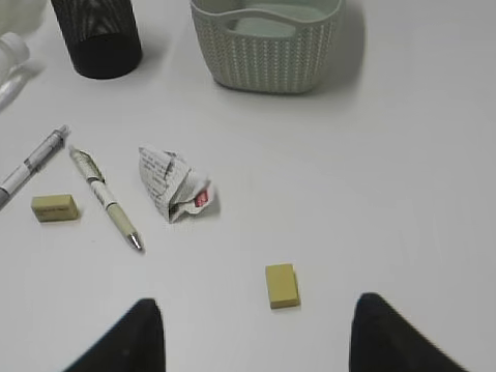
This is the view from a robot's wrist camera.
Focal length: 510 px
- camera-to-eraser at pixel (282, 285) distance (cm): 37.9
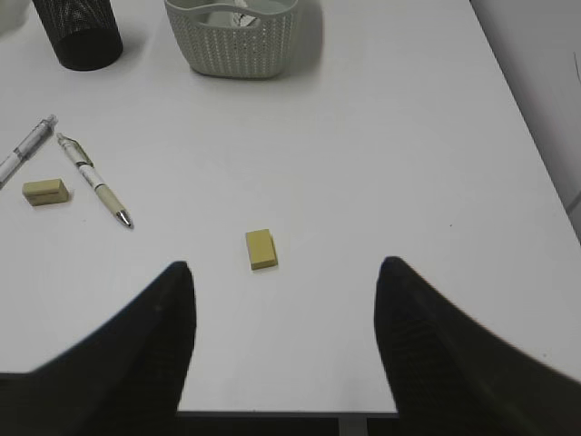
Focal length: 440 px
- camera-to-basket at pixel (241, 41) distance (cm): 47.7
